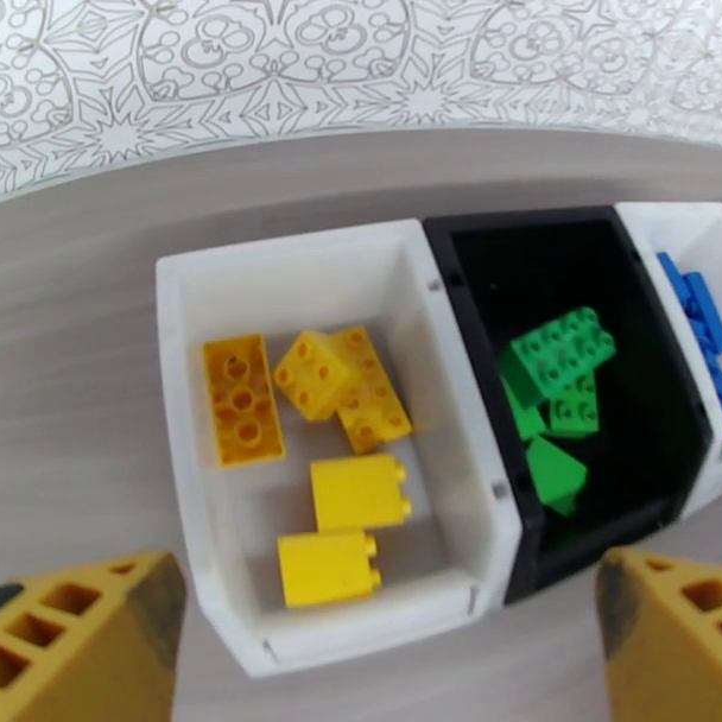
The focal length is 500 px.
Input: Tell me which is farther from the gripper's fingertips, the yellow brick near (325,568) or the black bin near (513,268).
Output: black bin
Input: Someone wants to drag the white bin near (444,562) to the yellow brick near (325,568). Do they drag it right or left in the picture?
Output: left
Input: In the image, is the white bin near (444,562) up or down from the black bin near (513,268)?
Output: down
